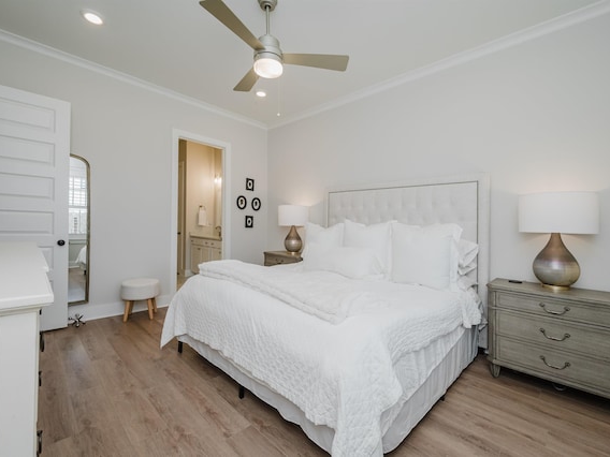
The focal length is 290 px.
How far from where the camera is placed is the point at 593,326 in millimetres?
1874

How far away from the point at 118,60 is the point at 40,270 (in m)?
3.02

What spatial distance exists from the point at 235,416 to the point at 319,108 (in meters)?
3.72

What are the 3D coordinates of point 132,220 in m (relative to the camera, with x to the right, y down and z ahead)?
(-2.11, -0.10, 3.53)

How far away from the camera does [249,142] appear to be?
15.5ft

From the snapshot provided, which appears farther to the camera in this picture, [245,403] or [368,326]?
[245,403]

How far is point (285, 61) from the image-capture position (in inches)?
82.7

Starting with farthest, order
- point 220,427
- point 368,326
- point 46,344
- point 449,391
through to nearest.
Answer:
point 46,344
point 449,391
point 220,427
point 368,326

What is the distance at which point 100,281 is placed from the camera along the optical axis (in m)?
3.31

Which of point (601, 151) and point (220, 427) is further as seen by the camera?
point (601, 151)

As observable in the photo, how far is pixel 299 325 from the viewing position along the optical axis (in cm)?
149

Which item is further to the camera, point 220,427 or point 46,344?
point 46,344

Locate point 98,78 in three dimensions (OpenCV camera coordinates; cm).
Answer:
(-231, -167, 323)

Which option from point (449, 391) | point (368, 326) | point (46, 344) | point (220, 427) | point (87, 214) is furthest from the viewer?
point (87, 214)

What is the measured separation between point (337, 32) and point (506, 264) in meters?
2.50

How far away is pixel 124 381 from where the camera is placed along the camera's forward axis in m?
2.08

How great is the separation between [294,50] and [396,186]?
171 cm

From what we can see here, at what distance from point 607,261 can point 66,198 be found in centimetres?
469

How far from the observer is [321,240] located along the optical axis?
320cm

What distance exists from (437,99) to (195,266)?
516cm

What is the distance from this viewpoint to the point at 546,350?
79.9 inches

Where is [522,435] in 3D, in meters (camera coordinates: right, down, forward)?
(1.22, 1.16, 1.63)

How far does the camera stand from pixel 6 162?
2.61 m
